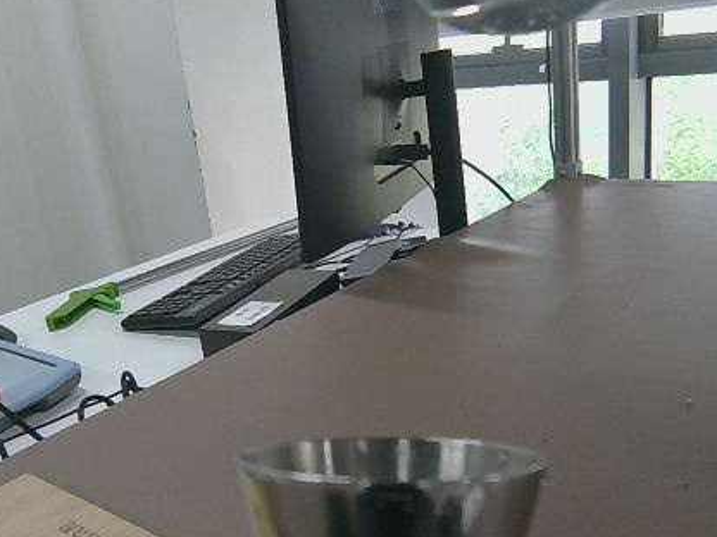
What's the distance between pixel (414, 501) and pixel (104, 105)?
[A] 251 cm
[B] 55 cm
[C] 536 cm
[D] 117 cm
[A]
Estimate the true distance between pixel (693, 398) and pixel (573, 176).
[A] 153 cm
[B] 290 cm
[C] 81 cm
[C]
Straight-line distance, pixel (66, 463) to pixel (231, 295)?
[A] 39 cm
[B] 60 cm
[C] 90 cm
[B]
